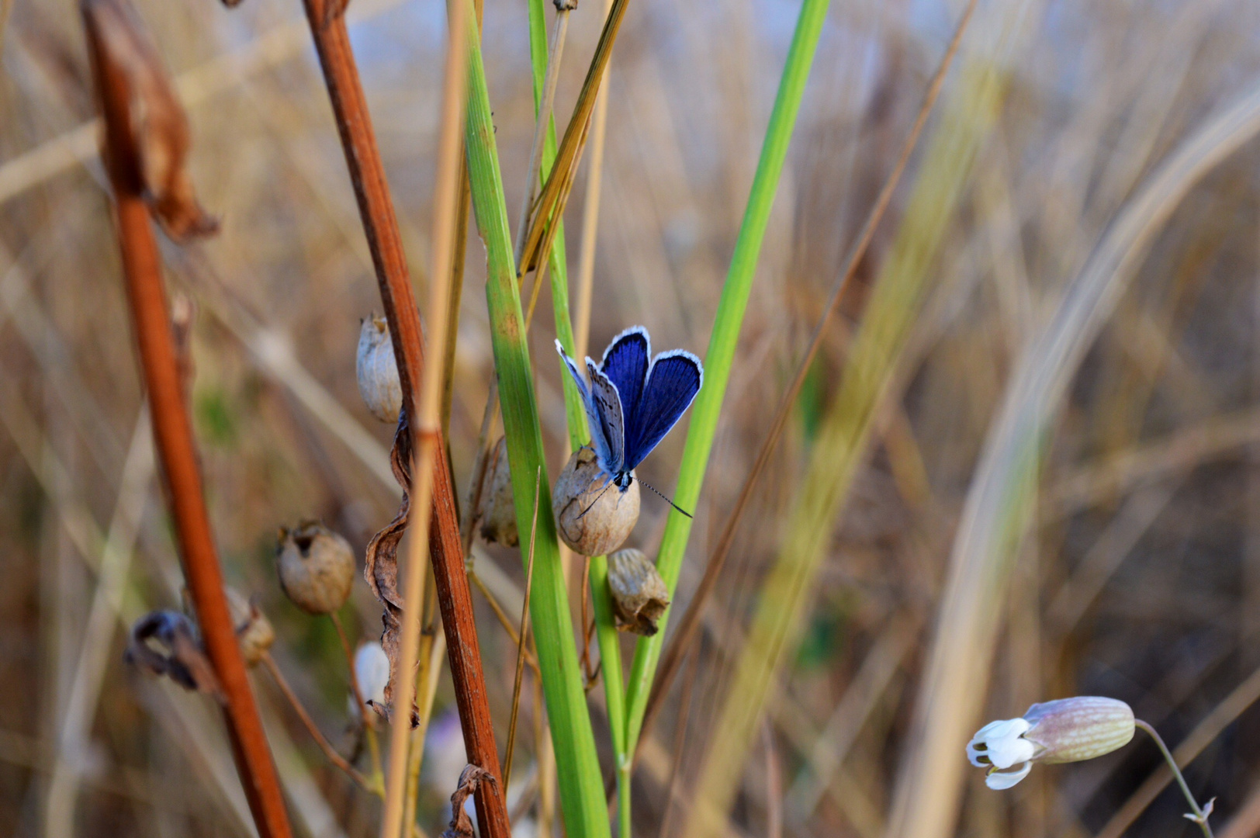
Longest visible extent of the flower bud at column 1050, row 737? 20mm.
What's the range from the camera to the withered brown leaf at column 389, row 556? 94mm.
i wonder if the flower bud at column 1050, row 737 is wider than 20mm
Answer yes or no. No.
How wide is the seed pod at column 593, row 507 from the gripper's point of view? 9mm.
